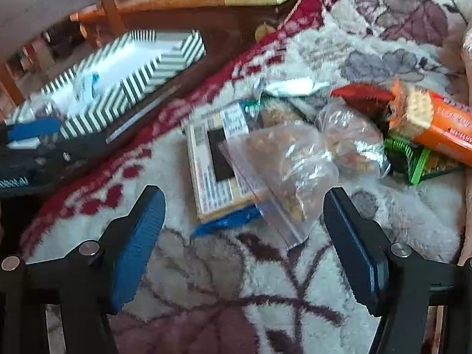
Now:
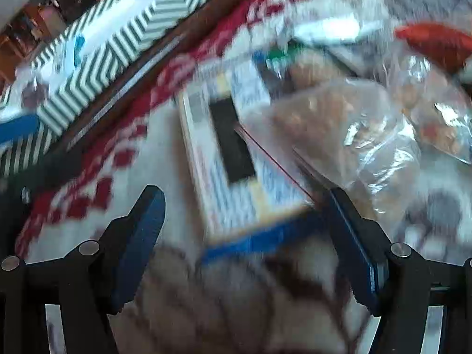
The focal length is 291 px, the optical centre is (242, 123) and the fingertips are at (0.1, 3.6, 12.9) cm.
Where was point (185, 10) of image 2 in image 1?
[183, 64]
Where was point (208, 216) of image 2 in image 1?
[200, 201]
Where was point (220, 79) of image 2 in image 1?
[216, 116]
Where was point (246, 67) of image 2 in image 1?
[235, 109]
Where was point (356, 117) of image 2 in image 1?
[296, 145]
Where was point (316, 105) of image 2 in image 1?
[273, 136]
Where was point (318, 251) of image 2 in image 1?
[274, 226]
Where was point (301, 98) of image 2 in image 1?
[265, 131]
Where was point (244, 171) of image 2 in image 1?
[226, 174]
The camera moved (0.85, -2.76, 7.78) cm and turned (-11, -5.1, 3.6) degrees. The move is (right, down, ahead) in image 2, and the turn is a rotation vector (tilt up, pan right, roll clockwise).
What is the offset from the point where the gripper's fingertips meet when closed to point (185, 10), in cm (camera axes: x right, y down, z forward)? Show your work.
Same point in image 1: (183, 64)
Lens distortion: too large to triangulate
Depth ≈ 31.3 cm
Right of the camera ≈ -6.5 cm
Down from the camera ≈ -13.0 cm
From the fingertips = (right, down, depth) − fingertips = (-6.5, -13.0, 31.3) − (0.1, 3.6, 12.9) = (-6.6, -16.6, 18.4) cm
If I closed now, would that point be between the fingertips? no
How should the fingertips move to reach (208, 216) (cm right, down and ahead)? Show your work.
Same point in image 1: (200, 201)
Lens distortion: small
Corrected for the turn = (200, 201) rotated by (11, 5.1, -3.6) degrees = (230, 145)
Shift in y = 145 − 216 = -71 px
Pixels from centre = 145 − 123 = 22 px
Depth = (focal length × move down − pixels from centre × move ahead) / shift = (291 × (-2.76) − 22 × 7.78) / (-71) = (-803.16 − 171.16) / (-71) = -974.32 / (-71) = 13.7 cm
Right of the camera ≈ -1.7 cm
Down from the camera ≈ 4.6 cm
From the fingertips = (right, down, depth) − fingertips = (-1.7, 4.6, 13.7) − (0.1, 3.6, 12.9) = (-1.8, 1.0, 0.8) cm
If I closed now, would that point be between the fingertips? maybe
